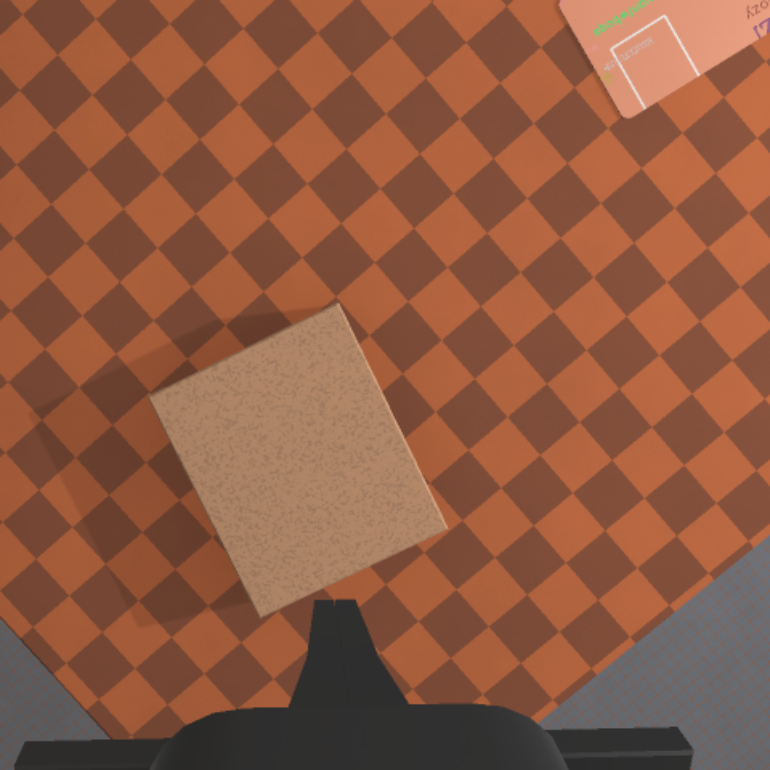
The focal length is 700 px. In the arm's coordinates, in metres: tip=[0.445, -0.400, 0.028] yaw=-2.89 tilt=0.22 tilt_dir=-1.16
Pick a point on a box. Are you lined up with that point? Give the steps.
Box: pixel (299, 461)
Where the gripper would land: (325, 502)
Error right in the image: about -0.010 m
Error up in the image: about 0.016 m
Image right, in the arm's axes = (cos(yaw), sin(yaw)) = (cos(-2.89), sin(-2.89)) = (-0.969, -0.249)
Image up, in the arm's axes = (-sin(yaw), cos(yaw)) = (0.249, -0.969)
Move = error right * image right + error up * image up = -0.010 * (-0.969, -0.249) + 0.016 * (0.249, -0.969) = (0.014, -0.013) m
Goal = tip + move = (0.445, -0.400) + (0.014, -0.013) = (0.459, -0.413) m
Length of the move = sqrt(0.014^2 + (-0.013)^2) = 0.019 m
Lined up (within 0.02 m)? 0.019 < 0.02, so yes
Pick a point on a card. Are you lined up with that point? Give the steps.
Card: pixel (666, 40)
Where the gripper would land: (325, 502)
Error right in the image: about 0.136 m
Error up in the image: about 0.179 m
Image right, in the arm's axes = (cos(yaw), sin(yaw)) = (cos(-2.89), sin(-2.89)) = (-0.969, -0.249)
Image up, in the arm's axes = (-sin(yaw), cos(yaw)) = (0.249, -0.969)
Move = error right * image right + error up * image up = 0.136 * (-0.969, -0.249) + 0.179 * (0.249, -0.969) = (-0.087, -0.207) m
Goal = tip + move = (0.445, -0.400) + (-0.087, -0.207) = (0.358, -0.607) m
Length of the move = sqrt((-0.087)^2 + (-0.207)^2) = 0.225 m
Lined up (within 0.02 m)? 0.225 >= 0.02, so no
